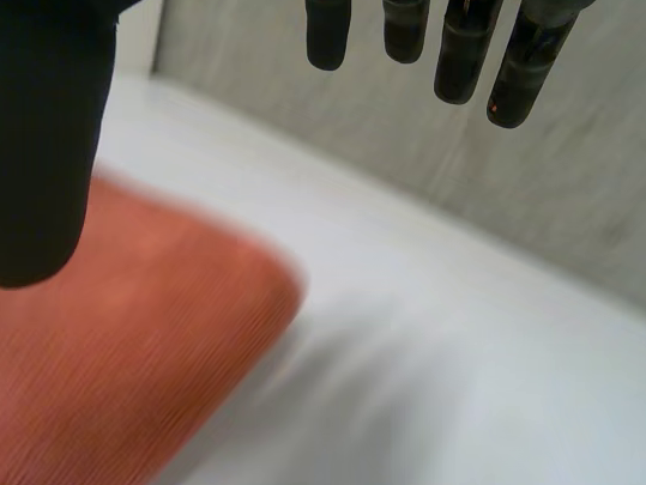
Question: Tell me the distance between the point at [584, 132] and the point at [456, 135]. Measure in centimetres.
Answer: ~14.3 cm

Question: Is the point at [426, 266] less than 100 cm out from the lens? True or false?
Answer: true

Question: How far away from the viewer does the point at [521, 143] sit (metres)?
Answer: ~0.560 m

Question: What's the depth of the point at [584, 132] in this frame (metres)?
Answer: ~0.524 m

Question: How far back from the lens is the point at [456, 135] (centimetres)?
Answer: ~59.9 cm

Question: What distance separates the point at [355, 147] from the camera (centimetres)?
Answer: ~67.7 cm

